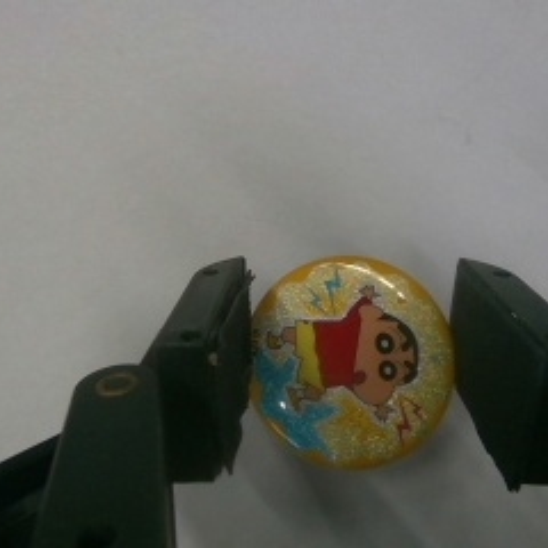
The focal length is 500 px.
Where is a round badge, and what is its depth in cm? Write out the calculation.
Pixel: (350, 329)
Edge pixels: (352, 256), (352, 466)
Span in pixels = 466 − 256 = 210 px
Actual span ≈ 3.7 cm
Depth = focal length × actual span / span in pixels = 500 × 3.7 / 210 = 8.8 cm
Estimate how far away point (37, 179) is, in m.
0.145
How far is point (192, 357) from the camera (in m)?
0.068
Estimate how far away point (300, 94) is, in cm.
16.4
